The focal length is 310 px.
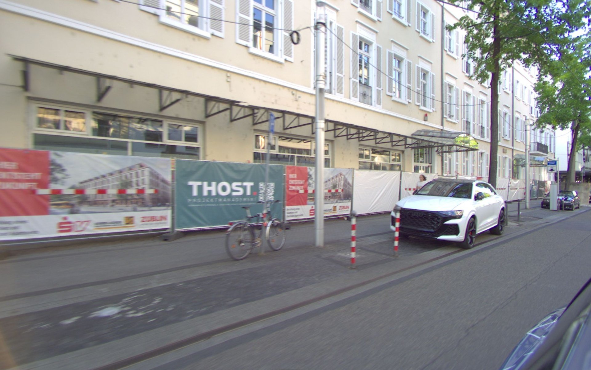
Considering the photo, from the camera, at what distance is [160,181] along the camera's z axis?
766 centimetres

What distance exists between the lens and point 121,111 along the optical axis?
770 centimetres

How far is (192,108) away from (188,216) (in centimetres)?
298

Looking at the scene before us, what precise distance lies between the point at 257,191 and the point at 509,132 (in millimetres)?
28369

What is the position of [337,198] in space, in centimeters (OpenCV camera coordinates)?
(174, 62, 1160)

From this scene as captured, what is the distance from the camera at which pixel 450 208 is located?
7437mm

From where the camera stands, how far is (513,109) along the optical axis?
2843 cm

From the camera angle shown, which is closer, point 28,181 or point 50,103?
point 28,181

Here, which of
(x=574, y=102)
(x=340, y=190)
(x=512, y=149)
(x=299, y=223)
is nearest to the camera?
(x=299, y=223)

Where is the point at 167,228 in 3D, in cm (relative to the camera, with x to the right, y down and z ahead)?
(-318, 116, 783)

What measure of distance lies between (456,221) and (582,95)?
950 inches

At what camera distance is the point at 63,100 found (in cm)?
683

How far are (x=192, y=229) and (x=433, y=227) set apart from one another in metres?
6.14

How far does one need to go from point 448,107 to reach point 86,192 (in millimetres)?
19993

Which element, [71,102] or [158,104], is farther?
[158,104]

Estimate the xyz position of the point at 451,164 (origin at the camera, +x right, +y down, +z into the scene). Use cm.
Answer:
(1059, -110, 2028)

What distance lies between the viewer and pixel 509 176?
91.5ft

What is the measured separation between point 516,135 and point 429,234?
2821 centimetres

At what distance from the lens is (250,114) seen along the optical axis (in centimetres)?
860

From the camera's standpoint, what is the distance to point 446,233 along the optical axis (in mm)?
7351

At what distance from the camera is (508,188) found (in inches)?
964

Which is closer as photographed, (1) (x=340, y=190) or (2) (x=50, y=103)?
(2) (x=50, y=103)

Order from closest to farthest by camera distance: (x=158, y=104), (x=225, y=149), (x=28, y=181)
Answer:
(x=28, y=181), (x=158, y=104), (x=225, y=149)
